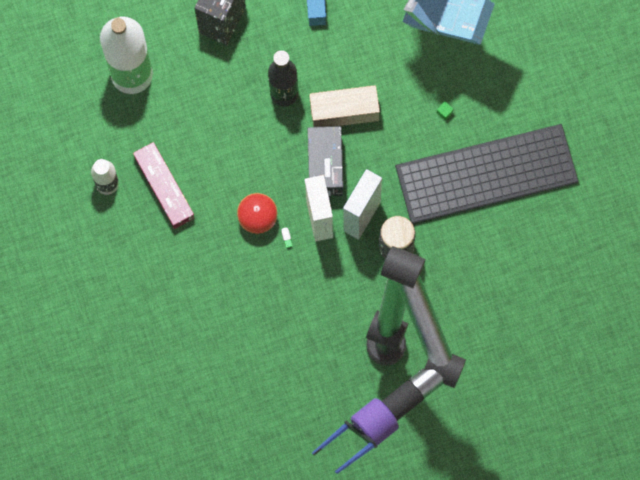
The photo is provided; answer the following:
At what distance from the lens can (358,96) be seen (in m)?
5.05

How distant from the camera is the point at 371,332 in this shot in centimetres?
481.6

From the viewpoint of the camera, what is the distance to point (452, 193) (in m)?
5.05

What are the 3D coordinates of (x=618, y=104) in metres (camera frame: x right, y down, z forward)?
(0.623, -0.283, 5.110)

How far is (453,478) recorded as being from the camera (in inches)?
193.74

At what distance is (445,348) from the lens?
4655mm

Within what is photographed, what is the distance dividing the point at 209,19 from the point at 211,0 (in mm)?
44

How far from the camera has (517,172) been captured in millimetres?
5059

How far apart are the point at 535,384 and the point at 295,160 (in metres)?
0.68

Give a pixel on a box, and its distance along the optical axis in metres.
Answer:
(362, 204), 4.870 metres

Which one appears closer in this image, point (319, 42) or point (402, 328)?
point (402, 328)

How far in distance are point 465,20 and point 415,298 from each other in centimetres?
64.1

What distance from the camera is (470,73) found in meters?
5.13

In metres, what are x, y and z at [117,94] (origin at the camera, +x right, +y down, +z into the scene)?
(-0.424, -0.305, 5.128)

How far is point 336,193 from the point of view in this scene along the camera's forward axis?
198.72 inches

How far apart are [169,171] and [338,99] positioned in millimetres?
379
